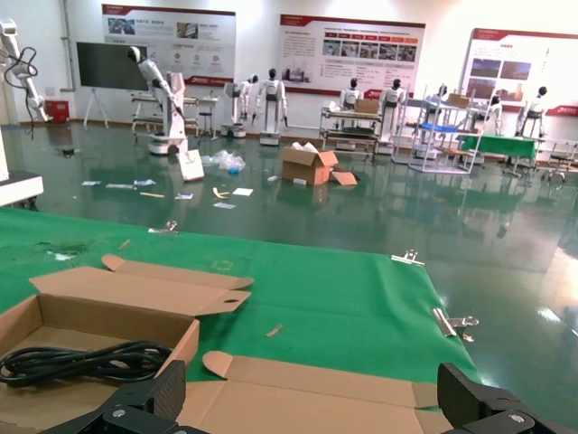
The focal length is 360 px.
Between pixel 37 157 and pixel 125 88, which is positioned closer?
pixel 37 157

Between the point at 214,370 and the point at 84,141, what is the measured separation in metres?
6.521

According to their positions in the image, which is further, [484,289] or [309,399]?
[484,289]

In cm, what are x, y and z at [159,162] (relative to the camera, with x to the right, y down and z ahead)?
(-188.5, -81.8, 506.1)

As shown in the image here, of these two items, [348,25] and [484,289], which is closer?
[484,289]

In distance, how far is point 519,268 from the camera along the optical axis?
2765 mm

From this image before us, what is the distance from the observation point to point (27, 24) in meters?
6.122

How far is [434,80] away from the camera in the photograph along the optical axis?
20.524 feet

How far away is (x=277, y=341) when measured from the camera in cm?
52.8

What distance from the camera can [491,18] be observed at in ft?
19.236

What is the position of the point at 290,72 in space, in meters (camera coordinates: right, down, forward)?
(-0.010, -2.722, 6.558)

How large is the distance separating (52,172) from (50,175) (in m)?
0.183

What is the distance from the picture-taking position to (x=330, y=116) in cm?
646.7

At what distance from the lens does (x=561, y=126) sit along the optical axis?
20.095 feet

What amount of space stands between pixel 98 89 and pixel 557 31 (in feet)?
26.738

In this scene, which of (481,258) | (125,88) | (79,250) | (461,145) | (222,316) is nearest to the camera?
(222,316)

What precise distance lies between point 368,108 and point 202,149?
3048mm

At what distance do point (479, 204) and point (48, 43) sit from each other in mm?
7599

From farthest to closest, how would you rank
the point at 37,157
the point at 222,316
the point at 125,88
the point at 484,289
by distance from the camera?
the point at 125,88, the point at 37,157, the point at 484,289, the point at 222,316

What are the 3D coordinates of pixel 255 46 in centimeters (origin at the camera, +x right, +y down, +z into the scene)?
(-65.8, -317.9, 648.0)

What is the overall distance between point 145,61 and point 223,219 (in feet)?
10.230

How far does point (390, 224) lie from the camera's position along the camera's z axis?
11.306ft

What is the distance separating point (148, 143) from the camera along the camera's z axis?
6.140 meters
